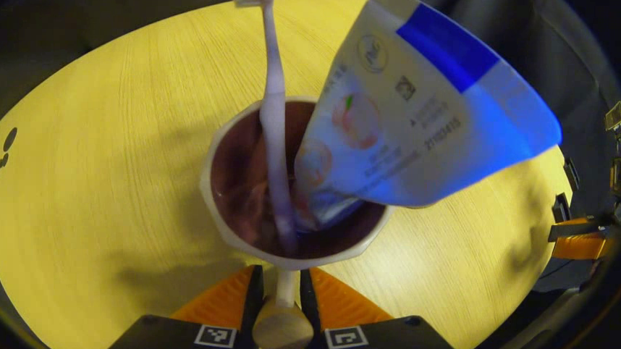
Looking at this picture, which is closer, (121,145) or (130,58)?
(121,145)

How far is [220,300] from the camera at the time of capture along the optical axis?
91mm

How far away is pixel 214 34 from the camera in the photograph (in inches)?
9.84

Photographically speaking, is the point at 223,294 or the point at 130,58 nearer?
the point at 223,294

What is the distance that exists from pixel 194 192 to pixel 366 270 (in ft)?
0.53

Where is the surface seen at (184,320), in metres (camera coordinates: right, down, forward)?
(-0.050, 0.072, 0.069)

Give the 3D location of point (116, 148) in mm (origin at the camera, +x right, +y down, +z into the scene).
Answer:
(-193, -28, 172)

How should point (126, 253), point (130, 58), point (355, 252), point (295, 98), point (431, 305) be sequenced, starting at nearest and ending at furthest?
point (355, 252)
point (295, 98)
point (126, 253)
point (431, 305)
point (130, 58)

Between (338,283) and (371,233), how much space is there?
5.0cm

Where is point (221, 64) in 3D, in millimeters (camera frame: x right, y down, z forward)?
(-101, -146, 228)

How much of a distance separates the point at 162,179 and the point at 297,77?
18.3 cm

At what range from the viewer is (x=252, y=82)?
8.82 inches

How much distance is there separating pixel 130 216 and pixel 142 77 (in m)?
0.20

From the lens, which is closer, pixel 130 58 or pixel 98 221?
pixel 98 221

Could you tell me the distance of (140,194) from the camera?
163mm

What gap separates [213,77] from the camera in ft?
0.72

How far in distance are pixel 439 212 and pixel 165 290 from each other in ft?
0.86

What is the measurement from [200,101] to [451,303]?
1.162 feet

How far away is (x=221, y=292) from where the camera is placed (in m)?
0.10

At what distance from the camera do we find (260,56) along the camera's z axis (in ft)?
0.79

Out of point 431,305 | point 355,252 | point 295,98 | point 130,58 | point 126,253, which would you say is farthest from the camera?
point 130,58

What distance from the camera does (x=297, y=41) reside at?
0.26m

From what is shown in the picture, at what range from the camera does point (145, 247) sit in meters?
0.15
